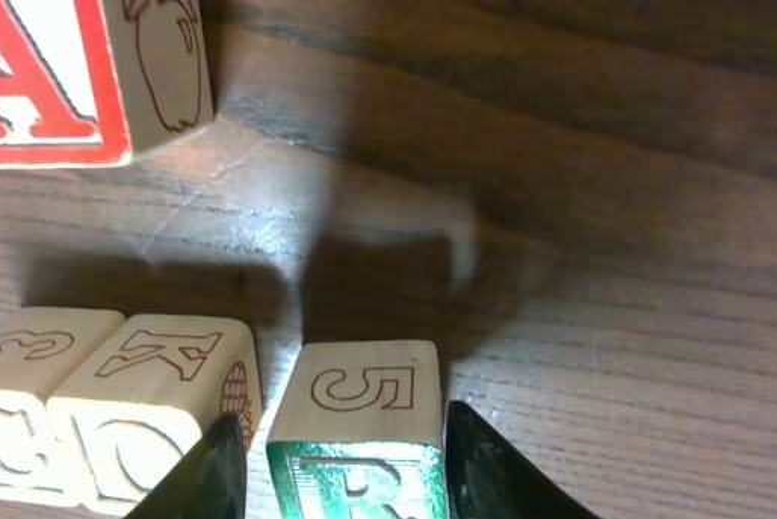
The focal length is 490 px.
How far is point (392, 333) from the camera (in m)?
0.106
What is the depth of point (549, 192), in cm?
8.8
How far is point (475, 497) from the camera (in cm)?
7.7
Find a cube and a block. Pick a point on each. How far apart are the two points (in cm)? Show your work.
Cube: pixel (65, 80), depth: about 6.3 cm
Block: pixel (357, 425), depth: about 8.4 cm
Gap across the image: about 6.4 cm
Depth gap = 8.4 - 6.3 = 2.1 cm
Straight-line distance = sqrt(gap across the image^2 + depth gap^2) = sqrt(6.4^2 + 2.1^2) = 6.7 cm
